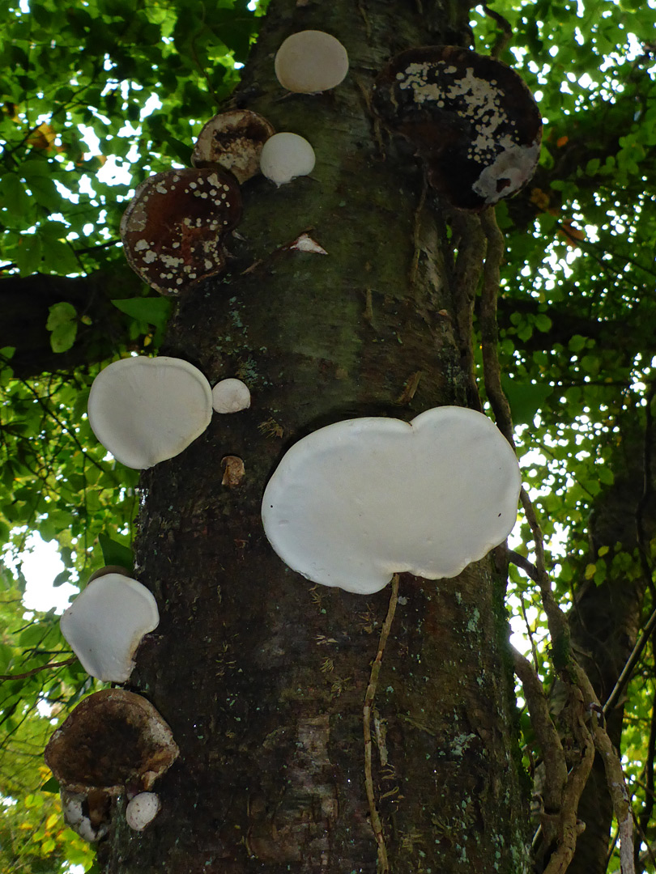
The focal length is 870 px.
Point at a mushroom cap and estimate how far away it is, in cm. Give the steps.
Location: (393, 498)
Edge pixels: (263, 523), (518, 471)
Size in the image = sqrt((518 - 263)^2 + (523 - 471)^2) = 260 px
True size ≈ 26.5 cm
Distance from the camera = focal length * true size / size in the image = 870 * 26.5 / 260 = 88.7 cm
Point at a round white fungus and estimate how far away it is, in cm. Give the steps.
Location: (310, 62)
Edge pixels: (274, 66), (347, 57)
Size in the image = sqrt((347 - 274)^2 + (66 - 57)^2) = 74 px
True size ≈ 10.2 cm
Distance from the camera = focal length * true size / size in the image = 870 * 10.2 / 74 = 119.9 cm
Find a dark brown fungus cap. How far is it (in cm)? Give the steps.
Location: (462, 120)
Edge pixels: (396, 56), (526, 182)
Size in the image = sqrt((526 - 396)^2 + (182 - 56)^2) = 181 px
True size ≈ 24.2 cm
Distance from the camera = focal length * true size / size in the image = 870 * 24.2 / 181 = 116.3 cm
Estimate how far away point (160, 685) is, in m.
0.896
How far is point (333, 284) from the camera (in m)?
1.049
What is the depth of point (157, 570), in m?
0.953
